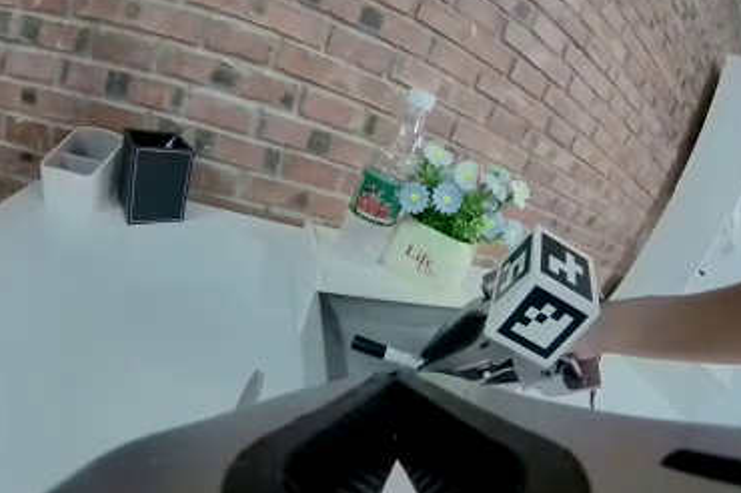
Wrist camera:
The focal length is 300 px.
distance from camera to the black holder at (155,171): 35.5 cm
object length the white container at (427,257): 10.7 cm
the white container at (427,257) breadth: 6.9 cm
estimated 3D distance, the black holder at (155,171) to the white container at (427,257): 39.1 cm
